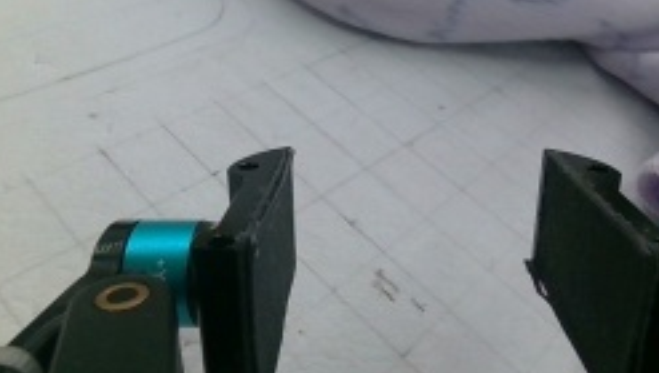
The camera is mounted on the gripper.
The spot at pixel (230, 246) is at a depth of 0.074 m.
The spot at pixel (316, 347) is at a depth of 0.134 m.
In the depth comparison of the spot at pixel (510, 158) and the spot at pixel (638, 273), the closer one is the spot at pixel (638, 273).
